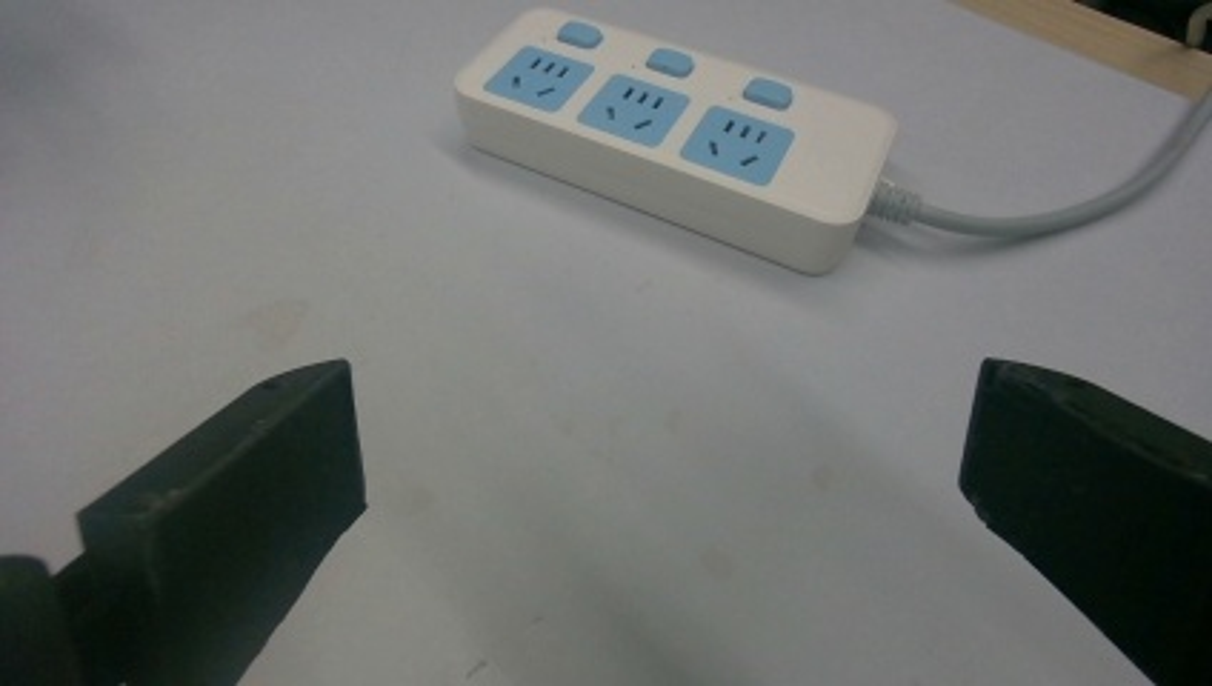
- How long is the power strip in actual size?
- 162 mm.
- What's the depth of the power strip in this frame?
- 225 mm.
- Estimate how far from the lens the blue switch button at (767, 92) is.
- 239 mm.
